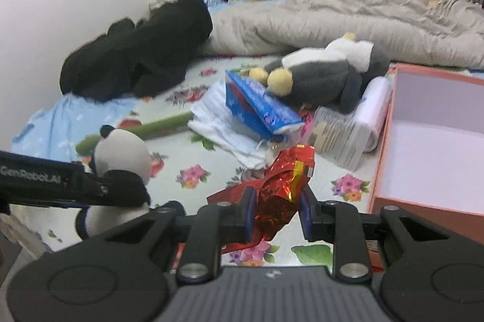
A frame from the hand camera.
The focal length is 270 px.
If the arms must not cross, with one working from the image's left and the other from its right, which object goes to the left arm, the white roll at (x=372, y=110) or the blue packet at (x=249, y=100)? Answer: the blue packet
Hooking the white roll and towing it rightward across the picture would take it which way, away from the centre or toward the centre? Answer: away from the centre
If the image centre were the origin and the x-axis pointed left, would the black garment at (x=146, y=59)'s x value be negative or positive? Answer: positive
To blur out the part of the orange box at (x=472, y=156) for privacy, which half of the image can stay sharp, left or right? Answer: left
